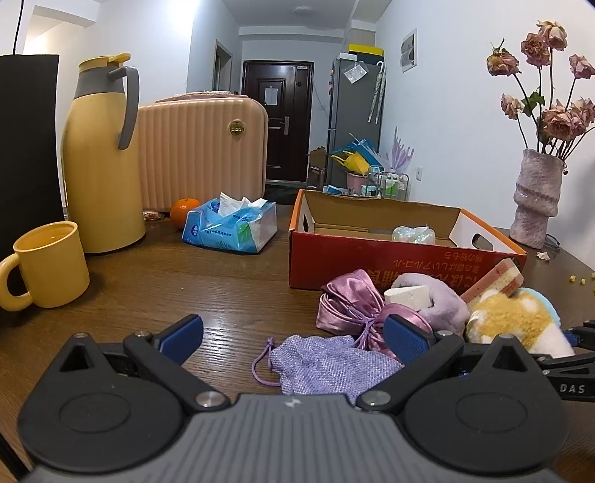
Estimate depth: the spot at pixel (324,74). 3.97 meters
Give a pixel on the blue tissue packet, and its distance along the optical axis in m. (231,225), 0.40 meters
Need depth of the spot at pixel (272,145) from the camera. 4.51 meters
